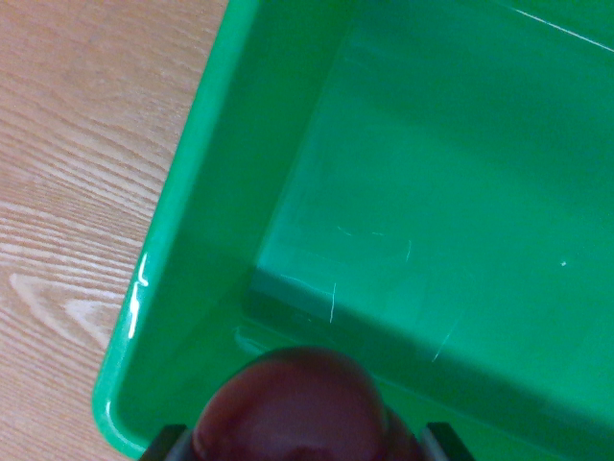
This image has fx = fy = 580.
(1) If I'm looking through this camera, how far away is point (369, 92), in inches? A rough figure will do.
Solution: 13 inches or so.
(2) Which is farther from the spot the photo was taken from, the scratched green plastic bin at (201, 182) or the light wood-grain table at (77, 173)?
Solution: The light wood-grain table, by depth.
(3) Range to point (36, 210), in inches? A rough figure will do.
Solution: Somewhere near 15 inches.
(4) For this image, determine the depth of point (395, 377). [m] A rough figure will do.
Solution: Roughly 0.36 metres.
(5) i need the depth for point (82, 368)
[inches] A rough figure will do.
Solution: 16 inches from the camera.
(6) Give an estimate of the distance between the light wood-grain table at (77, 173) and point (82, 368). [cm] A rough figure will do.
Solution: Roughly 13 centimetres in a straight line.
